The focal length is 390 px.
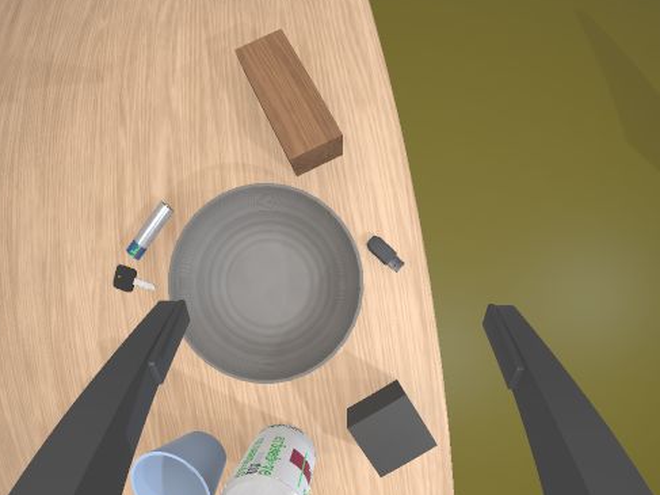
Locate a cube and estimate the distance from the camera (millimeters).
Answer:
(389,429), 301 millimeters

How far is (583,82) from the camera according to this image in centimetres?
105.3

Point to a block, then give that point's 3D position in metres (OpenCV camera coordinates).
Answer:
(290,102), at (-0.037, -0.134, 0.340)

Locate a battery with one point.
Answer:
(149,231)

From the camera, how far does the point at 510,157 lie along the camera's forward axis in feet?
3.39

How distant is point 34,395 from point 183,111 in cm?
40.7

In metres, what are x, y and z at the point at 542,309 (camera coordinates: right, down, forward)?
(0.609, 0.178, 0.982)

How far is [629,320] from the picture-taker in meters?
0.96

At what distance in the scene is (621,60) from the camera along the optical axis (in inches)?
41.74

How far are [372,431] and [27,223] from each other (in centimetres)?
47.9

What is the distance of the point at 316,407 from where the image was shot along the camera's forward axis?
0.36 m

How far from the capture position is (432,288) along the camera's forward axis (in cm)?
100.2

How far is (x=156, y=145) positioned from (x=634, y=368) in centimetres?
140.8

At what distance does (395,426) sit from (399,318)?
4.23 inches

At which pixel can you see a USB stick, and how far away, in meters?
(385, 252), 0.365 meters

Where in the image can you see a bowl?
(267,282)

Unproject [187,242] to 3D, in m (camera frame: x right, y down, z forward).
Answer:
(-0.134, -0.005, 0.348)

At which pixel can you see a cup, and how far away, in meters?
(176, 482), 0.325 meters

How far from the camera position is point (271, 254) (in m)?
0.38

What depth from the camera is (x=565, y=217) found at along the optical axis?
100.7 centimetres
